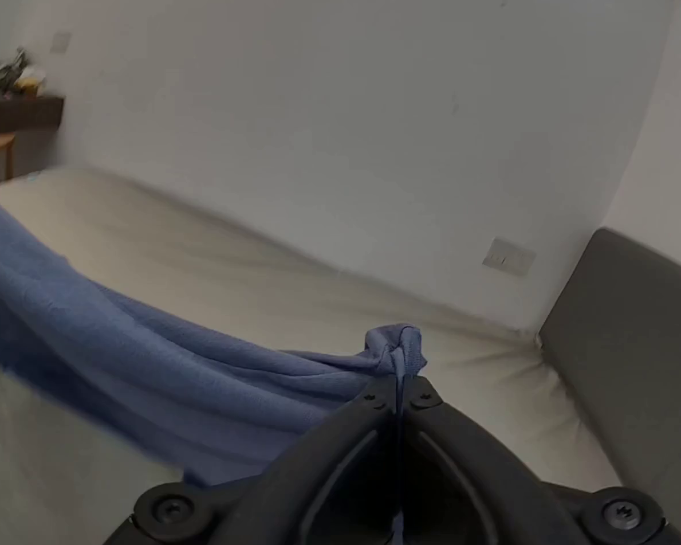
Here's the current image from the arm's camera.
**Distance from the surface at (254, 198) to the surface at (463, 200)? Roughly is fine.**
69 cm.

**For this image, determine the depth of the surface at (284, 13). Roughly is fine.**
81 cm.

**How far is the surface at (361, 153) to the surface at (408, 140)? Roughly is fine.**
15 cm.

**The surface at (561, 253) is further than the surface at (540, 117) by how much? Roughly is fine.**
16 cm.

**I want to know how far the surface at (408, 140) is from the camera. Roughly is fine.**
92 cm.

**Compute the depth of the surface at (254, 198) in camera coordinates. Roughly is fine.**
107 cm.

